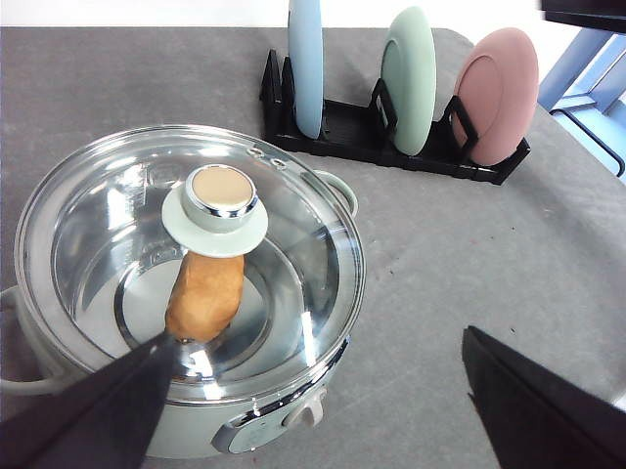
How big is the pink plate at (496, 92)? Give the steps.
Real span ≈ 19.5 cm
Edges: (486, 165), (504, 28)
Span in the image = sqrt((504 - 486)^2 + (165 - 28)^2) = 138 px
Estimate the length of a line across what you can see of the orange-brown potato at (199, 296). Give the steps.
Real span ≈ 5.4 cm
Edges: (171, 293), (240, 301)
Span in the image = sqrt((240 - 171)^2 + (301 - 293)^2) = 69 px
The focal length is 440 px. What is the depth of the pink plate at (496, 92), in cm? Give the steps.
Distance from the camera = focal length * real span / span in the image = 440 * 19.5 / 138 = 62.2 cm
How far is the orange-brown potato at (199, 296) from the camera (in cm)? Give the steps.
Distance from the camera = focal length * real span / span in the image = 440 * 5.4 / 69 = 34.4 cm
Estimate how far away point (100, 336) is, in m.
0.361
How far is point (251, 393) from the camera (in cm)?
27.9
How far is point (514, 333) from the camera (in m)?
0.561
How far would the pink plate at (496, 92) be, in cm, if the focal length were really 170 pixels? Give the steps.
Distance from the camera = focal length * real span / span in the image = 170 * 19.5 / 138 = 24.0 cm
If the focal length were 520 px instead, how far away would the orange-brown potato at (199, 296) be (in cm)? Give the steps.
Distance from the camera = focal length * real span / span in the image = 520 * 5.4 / 69 = 40.7 cm
